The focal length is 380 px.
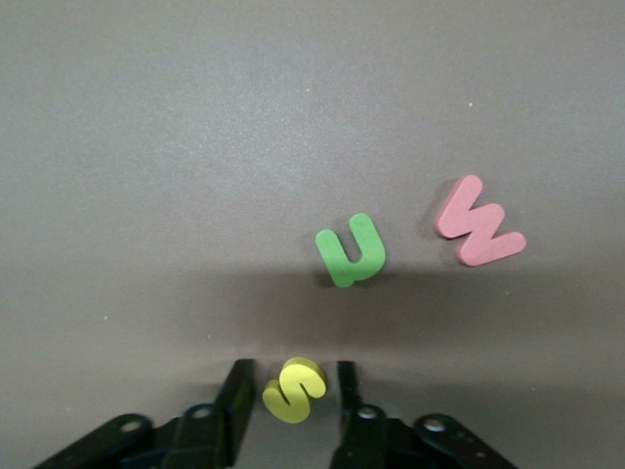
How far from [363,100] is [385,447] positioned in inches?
4.75

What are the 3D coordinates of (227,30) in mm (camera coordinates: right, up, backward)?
(-35, 82, -149)

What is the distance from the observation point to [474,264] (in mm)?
145

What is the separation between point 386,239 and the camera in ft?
0.501

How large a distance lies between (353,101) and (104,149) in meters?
0.102

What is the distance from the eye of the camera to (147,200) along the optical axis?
153 millimetres

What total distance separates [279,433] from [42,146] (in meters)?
0.154

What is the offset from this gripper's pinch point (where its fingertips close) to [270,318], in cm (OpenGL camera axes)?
(-0.8, 3.0, 0.9)

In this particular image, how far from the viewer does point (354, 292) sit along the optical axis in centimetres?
15.4

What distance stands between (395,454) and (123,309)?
11.9 centimetres

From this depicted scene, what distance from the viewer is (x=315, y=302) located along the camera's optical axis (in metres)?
0.155

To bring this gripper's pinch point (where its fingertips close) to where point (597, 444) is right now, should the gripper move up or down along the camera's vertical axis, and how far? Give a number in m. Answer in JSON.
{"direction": "down", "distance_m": 0.023}

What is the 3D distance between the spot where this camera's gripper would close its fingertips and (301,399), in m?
0.015

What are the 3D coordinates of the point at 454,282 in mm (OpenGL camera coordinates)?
(57, -18, -154)

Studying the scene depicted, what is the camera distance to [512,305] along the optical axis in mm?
154

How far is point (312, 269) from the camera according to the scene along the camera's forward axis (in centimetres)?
15.4

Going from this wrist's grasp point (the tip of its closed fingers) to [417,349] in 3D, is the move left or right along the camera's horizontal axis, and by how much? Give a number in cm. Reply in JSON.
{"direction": "right", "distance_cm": 5.2}

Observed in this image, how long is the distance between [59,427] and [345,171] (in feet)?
0.532

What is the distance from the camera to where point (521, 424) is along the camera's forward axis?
157 mm

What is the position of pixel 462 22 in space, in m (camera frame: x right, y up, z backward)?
(0.057, 0.085, -0.147)

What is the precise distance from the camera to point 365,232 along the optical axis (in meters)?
0.146

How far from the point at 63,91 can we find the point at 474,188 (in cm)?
16.7
